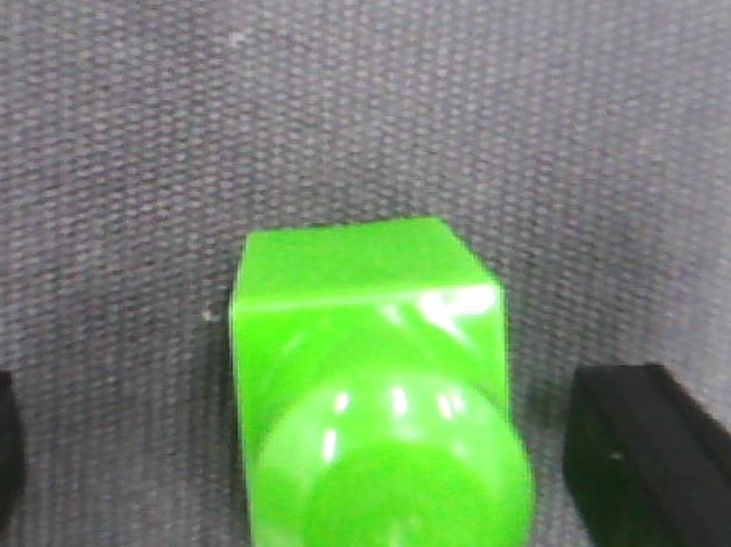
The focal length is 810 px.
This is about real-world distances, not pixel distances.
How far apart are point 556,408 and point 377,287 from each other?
51mm

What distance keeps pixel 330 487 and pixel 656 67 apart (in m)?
0.078

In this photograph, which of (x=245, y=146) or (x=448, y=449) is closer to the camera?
(x=448, y=449)

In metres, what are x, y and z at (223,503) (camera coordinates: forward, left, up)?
(0.133, 0.023, -0.037)

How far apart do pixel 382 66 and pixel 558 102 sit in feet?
0.087

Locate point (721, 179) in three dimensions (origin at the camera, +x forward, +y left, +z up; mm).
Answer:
(127, -53, 14)

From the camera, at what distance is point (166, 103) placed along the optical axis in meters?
0.116

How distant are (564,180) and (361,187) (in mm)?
30

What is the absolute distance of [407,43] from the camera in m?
0.117

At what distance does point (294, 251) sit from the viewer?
0.112 metres

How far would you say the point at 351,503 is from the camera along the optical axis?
0.087 m

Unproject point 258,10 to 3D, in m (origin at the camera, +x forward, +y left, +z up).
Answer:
(0.114, 0.015, 0.038)

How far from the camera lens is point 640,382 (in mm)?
107

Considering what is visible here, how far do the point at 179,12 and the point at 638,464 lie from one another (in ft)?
0.271

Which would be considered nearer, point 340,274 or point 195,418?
point 340,274

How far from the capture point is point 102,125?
11.6cm

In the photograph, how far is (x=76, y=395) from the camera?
124mm

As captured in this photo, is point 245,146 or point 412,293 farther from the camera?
point 245,146

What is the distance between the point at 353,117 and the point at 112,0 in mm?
39

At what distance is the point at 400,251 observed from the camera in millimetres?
108

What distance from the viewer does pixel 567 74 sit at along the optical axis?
0.120 meters
